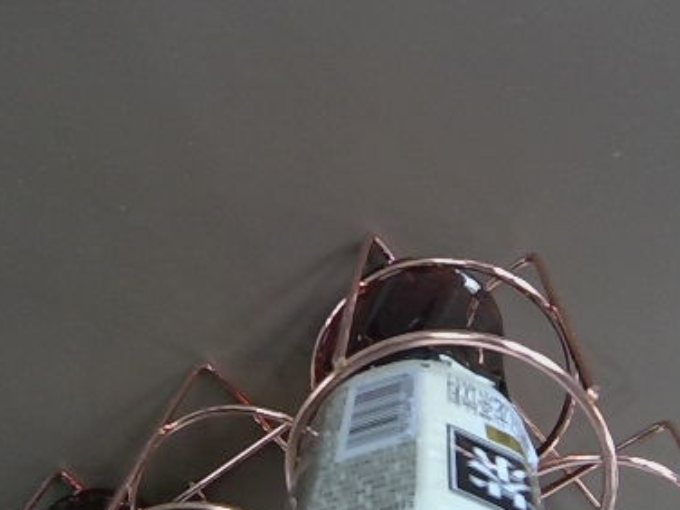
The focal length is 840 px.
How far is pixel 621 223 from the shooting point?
316 mm

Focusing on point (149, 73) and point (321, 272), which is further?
point (321, 272)

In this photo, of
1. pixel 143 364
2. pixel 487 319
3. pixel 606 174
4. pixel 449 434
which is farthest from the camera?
pixel 143 364

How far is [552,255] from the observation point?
0.32 metres

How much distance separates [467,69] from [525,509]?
0.18m

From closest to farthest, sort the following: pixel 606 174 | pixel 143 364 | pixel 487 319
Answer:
pixel 487 319 < pixel 606 174 < pixel 143 364

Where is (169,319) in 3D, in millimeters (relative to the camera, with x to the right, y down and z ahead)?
(-69, 26, 336)

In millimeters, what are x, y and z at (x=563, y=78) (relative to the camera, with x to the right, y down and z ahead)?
(79, -62, 298)

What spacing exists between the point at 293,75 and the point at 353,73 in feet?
0.07

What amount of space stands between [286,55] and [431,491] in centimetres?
18.5

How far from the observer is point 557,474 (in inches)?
14.03

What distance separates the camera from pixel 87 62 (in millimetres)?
300

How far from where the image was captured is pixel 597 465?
35.2cm

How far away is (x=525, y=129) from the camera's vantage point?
30.5cm

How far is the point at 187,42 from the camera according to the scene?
297mm

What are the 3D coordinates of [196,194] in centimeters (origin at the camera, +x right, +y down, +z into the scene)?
(-5.5, -2.3, 31.7)

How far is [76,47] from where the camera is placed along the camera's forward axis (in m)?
0.30

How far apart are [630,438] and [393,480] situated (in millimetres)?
219

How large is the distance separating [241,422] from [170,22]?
0.16m

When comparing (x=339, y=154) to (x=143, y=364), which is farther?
(x=143, y=364)

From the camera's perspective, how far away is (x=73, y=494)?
363 mm

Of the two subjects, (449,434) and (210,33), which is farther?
(210,33)

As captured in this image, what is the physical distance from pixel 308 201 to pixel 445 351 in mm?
116
